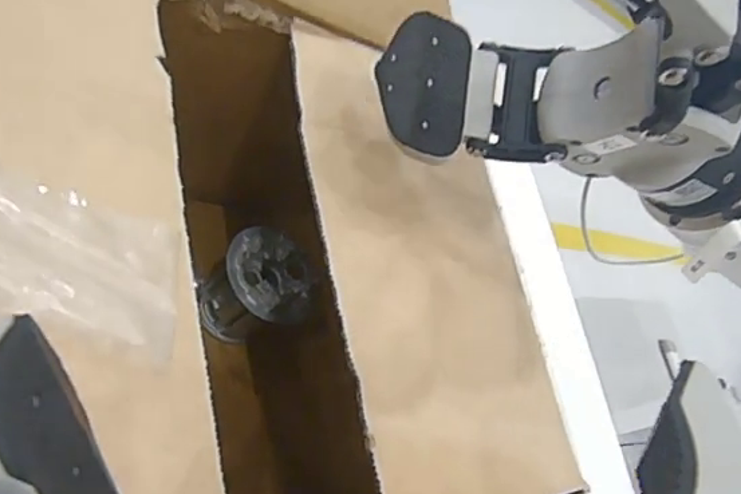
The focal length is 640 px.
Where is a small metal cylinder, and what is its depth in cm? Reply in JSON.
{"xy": [264, 280], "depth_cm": 34.8}
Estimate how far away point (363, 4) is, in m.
0.311
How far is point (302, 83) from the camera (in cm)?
27.7
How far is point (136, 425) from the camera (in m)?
0.172
